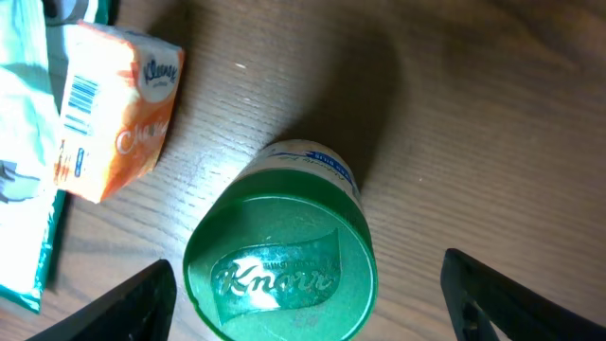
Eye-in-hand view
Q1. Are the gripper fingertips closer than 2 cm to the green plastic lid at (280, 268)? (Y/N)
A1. Y

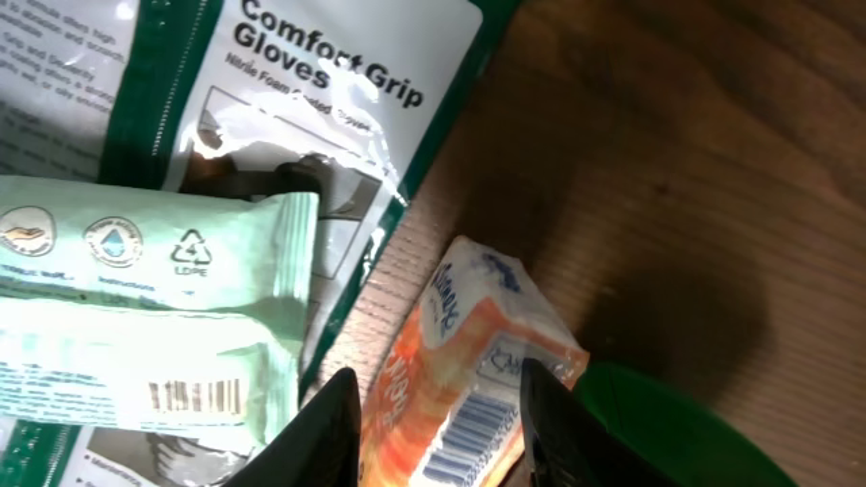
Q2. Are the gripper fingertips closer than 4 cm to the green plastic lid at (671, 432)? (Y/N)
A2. N

